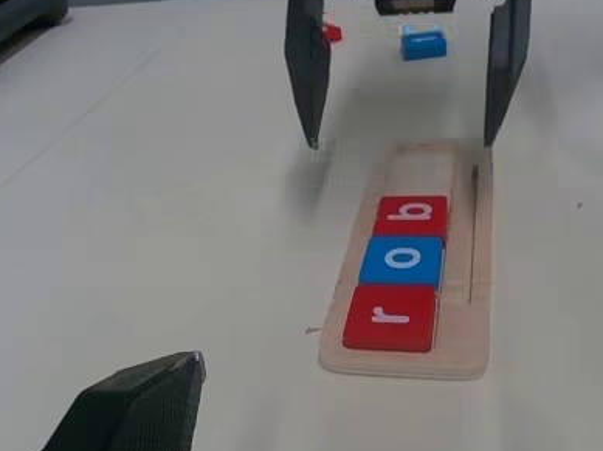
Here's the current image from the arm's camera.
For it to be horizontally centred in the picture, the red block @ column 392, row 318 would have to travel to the left.
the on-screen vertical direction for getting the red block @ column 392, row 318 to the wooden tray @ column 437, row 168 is up
